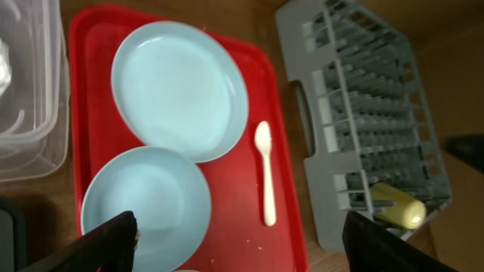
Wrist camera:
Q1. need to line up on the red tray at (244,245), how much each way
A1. 0.3 centimeters to the right, then 20.9 centimeters down.

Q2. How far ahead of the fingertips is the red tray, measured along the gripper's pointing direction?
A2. 16.4 centimeters.

